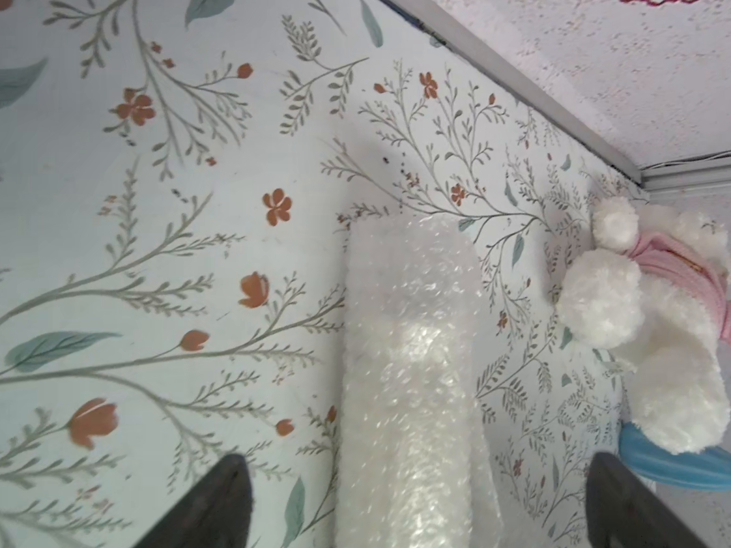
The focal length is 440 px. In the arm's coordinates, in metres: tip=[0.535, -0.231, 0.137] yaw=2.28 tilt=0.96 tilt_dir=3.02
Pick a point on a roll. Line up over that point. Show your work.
Roll: pixel (405, 381)
Spot straight below the gripper: (200, 384)
Gap right in the picture ≈ 0.072 m
Gap up in the picture ≈ -0.004 m
Picture right, in the arm's axes = (cos(yaw), sin(yaw)) = (cos(2.28), sin(2.28)) = (-0.651, 0.759)
Picture up, in the arm's axes = (-sin(yaw), cos(yaw)) = (-0.759, -0.651)
Move = gap right × picture right + gap up × picture up = 0.072 × (-0.651, 0.759) + (-0.004) × (-0.759, -0.651) = (-0.044, 0.057) m
Target = tip + move = (0.535, -0.231) + (-0.044, 0.057) = (0.491, -0.174) m
Distance to move = √((-0.044)² + 0.057²) = 0.072 m
Lined up before moving (within 0.02 m)? 0.072 ≥ 0.02, so no
